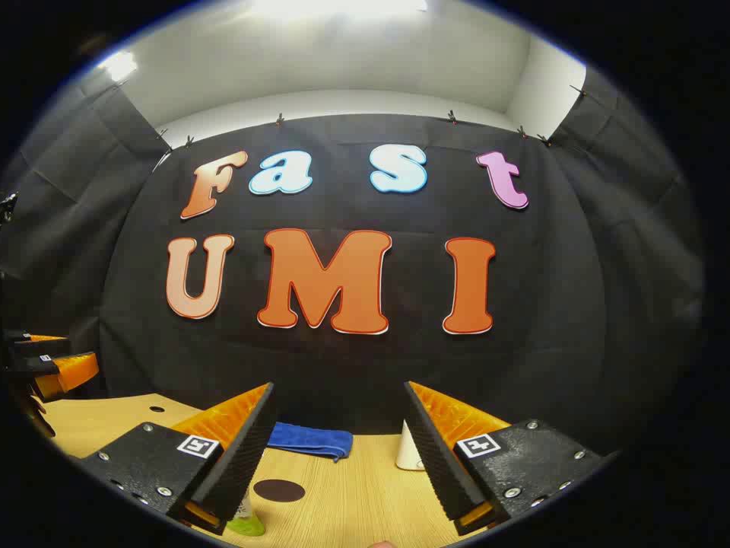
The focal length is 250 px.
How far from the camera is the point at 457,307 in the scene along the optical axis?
0.609 meters

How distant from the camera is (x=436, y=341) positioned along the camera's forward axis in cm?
59.2

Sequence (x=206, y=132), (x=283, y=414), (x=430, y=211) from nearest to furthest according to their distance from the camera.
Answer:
(x=283, y=414), (x=430, y=211), (x=206, y=132)

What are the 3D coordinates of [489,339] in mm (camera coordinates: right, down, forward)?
(348, 198, 592)

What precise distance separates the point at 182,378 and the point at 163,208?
76.0 cm

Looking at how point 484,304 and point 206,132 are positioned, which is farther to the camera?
point 206,132

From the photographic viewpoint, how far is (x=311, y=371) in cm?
57.7

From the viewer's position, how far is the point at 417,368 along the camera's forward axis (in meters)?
0.578

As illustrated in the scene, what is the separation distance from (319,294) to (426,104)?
1229 millimetres

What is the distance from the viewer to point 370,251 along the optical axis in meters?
0.646

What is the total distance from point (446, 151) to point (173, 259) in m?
1.066

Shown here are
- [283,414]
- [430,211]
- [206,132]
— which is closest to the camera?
[283,414]

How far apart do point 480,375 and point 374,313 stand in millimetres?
362

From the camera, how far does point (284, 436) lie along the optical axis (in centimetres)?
46.4

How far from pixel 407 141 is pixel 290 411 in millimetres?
1081

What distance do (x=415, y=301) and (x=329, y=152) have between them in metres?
0.638

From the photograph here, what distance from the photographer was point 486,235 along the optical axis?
2.195ft

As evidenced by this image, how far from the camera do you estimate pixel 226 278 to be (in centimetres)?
63.4

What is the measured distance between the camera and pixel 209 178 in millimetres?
753

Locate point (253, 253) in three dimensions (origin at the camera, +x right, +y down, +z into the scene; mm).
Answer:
(-321, -68, 653)

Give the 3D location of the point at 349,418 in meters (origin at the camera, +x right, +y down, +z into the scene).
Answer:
(-0.031, 0.445, 0.556)

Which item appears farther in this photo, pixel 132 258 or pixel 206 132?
pixel 206 132
